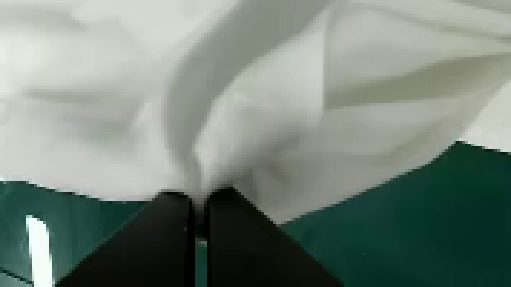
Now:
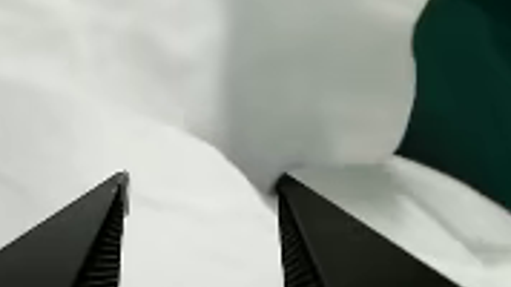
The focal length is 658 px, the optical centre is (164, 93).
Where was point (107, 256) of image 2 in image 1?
on the gripper
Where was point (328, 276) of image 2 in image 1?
on the gripper
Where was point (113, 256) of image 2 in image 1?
on the gripper
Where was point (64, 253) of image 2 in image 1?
on the gripper
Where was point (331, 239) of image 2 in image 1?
on the gripper
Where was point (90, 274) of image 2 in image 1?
on the gripper
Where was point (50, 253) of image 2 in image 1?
on the gripper
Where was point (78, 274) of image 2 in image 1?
on the gripper
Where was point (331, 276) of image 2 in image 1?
on the gripper
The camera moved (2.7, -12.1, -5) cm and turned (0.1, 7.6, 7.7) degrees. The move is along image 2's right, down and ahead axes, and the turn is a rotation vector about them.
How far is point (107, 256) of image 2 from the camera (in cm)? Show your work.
Same point in image 1: it moves with the camera, so can't triangulate
Estimated depth ≈ 14.6 cm
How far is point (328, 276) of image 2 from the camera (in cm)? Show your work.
Same point in image 1: it moves with the camera, so can't triangulate
Estimated depth ≈ 13.0 cm
